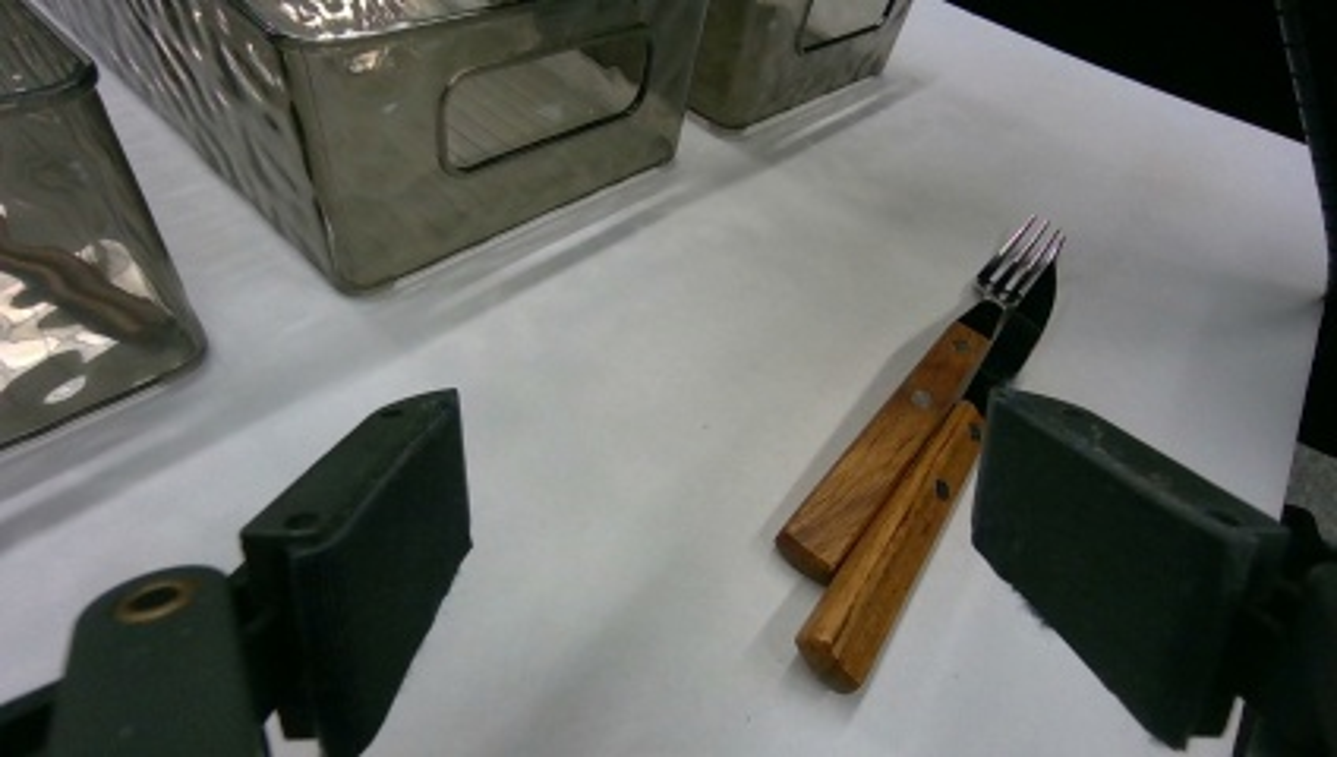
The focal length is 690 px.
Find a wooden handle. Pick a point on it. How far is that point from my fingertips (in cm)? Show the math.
Where the fingertips would meet: at (726, 424), depth ≈ 11.4 cm
Wooden handle: at (856, 613), depth ≈ 14.7 cm
Ahead = object depth - fingertip depth = 14.7 - 11.4 = 3.3 cm
Right of the fingertips ≈ 3.1 cm
Down from the fingertips ≈ 4.3 cm
Straight-line distance = sqrt(ahead^2 + right^2 + down^2) = sqrt(3.3^2 + 3.1^2 + 4.3^2) = 6.2 cm
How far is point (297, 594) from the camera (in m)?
0.061
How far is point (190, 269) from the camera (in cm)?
20.2
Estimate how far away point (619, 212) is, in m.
0.257
